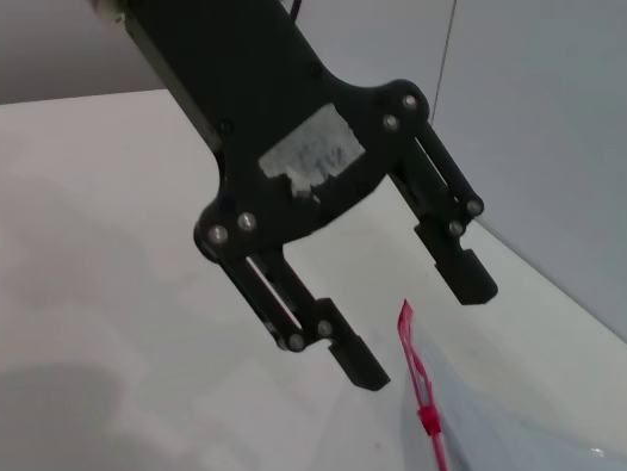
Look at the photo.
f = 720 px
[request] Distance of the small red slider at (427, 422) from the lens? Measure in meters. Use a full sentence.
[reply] The camera sees the small red slider at (427, 422) at a depth of 0.422 m.
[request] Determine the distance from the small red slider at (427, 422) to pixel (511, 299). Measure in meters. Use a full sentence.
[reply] A straight line from the small red slider at (427, 422) to pixel (511, 299) would be 0.148 m long.
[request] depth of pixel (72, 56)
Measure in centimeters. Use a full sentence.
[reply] The camera sees pixel (72, 56) at a depth of 83.6 cm.
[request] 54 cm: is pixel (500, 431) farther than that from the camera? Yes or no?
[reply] No.
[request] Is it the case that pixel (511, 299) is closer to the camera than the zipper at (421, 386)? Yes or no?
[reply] No.
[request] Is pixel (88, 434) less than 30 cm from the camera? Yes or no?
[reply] No.
